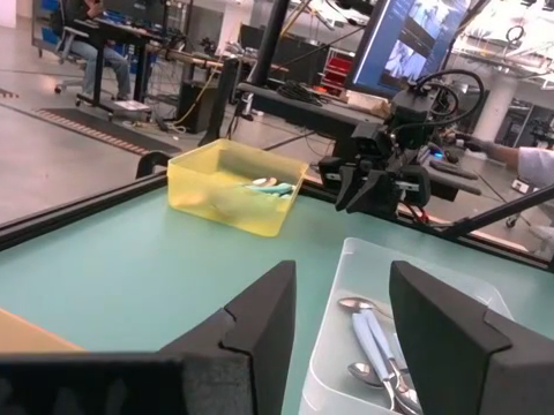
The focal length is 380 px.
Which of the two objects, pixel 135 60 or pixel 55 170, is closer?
pixel 55 170

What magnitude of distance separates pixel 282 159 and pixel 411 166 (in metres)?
0.29

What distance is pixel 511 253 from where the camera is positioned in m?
0.71

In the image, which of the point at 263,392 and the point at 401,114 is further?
the point at 401,114

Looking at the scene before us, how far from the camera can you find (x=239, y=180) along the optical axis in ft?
2.48

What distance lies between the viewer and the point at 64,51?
3.87m

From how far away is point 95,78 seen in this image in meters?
4.06

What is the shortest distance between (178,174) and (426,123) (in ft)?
1.23

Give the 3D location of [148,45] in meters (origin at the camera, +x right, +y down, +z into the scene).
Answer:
(-1.329, -1.689, 4.025)

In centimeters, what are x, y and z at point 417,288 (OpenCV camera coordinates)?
(3.2, 1.9, 8.3)

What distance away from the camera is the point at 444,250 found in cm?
66.1

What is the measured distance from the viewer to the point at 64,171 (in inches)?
105.69

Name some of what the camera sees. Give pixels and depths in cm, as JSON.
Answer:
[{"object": "large screen", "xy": [413, 42], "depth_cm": 103.1}, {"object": "person", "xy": [89, 60], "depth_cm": 397.7}]

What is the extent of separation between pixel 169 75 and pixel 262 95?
4.11m

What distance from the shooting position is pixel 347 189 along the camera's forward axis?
57.3 centimetres

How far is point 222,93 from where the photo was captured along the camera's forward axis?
3583 millimetres

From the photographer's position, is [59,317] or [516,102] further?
[516,102]

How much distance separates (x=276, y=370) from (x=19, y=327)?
0.548 feet
